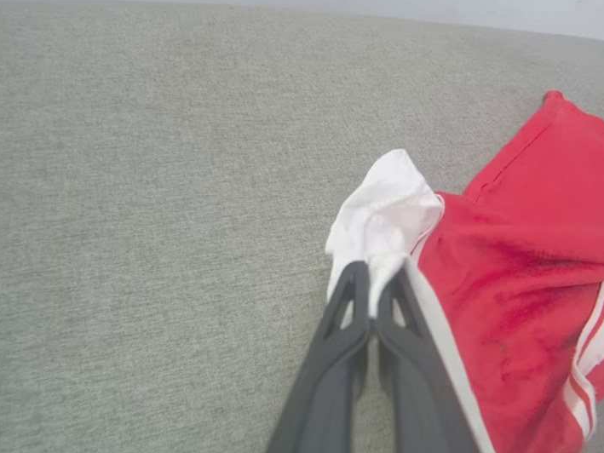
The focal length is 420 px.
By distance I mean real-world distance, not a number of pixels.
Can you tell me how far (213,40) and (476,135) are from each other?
232mm

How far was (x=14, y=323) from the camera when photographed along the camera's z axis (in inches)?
8.02

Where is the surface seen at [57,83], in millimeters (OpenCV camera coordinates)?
(-157, -93, 307)

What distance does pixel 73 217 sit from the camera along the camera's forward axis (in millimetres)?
238

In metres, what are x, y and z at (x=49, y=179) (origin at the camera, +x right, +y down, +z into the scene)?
(-0.133, -0.025, 0.253)

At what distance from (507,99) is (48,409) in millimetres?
398

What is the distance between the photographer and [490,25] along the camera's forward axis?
2.340ft

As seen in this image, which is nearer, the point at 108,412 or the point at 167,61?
the point at 108,412

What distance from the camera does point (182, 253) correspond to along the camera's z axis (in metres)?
0.231

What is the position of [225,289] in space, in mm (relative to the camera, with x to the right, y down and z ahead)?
(-38, 32, 221)

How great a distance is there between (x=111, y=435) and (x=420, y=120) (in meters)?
0.281

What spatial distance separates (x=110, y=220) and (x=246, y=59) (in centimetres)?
18.3

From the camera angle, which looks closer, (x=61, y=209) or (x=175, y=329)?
(x=175, y=329)

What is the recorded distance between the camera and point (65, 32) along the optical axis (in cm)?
35.6

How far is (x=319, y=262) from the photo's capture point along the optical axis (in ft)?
0.772

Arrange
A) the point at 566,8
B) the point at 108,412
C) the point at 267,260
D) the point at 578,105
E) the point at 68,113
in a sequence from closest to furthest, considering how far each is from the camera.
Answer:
the point at 108,412
the point at 267,260
the point at 68,113
the point at 578,105
the point at 566,8

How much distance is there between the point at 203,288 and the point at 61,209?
86 mm

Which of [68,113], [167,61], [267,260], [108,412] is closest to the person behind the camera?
[108,412]

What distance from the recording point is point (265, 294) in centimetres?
22.2

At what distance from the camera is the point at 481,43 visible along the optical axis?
45.6 cm

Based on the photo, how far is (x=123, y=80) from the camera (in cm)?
31.5

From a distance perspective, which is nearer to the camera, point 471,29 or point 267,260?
point 267,260

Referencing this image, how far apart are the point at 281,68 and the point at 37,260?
22.2cm
